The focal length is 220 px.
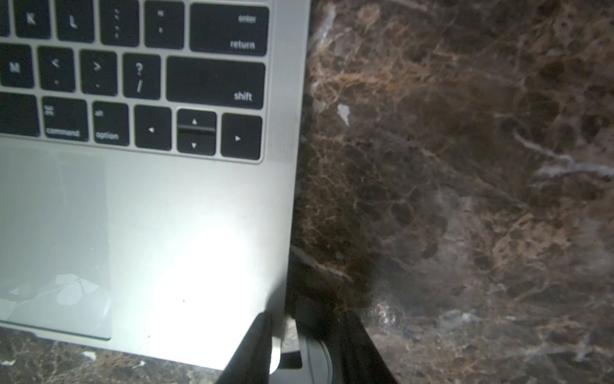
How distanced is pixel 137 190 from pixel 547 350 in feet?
0.67

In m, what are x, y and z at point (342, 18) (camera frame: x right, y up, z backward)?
(0.015, 0.067, -0.086)

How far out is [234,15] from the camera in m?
0.08

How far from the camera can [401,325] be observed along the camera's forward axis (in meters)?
0.10

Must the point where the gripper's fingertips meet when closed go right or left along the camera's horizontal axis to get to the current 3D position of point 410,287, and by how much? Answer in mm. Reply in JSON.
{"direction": "right", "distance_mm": 49}

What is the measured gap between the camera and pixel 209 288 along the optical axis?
0.10 metres

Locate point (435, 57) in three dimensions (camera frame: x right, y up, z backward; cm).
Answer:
(5.3, 5.3, -8.7)

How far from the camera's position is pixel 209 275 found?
102mm

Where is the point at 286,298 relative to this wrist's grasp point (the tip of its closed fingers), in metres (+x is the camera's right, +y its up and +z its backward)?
(-0.009, 0.005, -0.010)

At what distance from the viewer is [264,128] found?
0.09m

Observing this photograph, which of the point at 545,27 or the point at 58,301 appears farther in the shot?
the point at 58,301

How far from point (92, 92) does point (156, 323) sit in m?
0.10

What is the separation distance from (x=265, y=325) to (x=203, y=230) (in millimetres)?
48

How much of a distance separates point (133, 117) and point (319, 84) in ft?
0.27

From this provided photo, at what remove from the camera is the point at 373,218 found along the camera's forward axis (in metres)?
0.10

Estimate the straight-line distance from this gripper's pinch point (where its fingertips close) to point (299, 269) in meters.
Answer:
0.02

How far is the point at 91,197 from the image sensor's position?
10.0cm

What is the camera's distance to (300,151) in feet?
0.31

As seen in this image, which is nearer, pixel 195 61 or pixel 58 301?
pixel 195 61

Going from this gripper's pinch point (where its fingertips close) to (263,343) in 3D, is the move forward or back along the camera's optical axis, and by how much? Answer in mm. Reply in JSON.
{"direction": "back", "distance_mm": 21}

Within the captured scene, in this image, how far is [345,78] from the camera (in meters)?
0.09

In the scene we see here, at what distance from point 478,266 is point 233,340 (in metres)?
0.12

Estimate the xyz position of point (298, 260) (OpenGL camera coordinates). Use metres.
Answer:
(-0.003, -0.028, -0.102)

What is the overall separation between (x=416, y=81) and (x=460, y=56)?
1.9cm
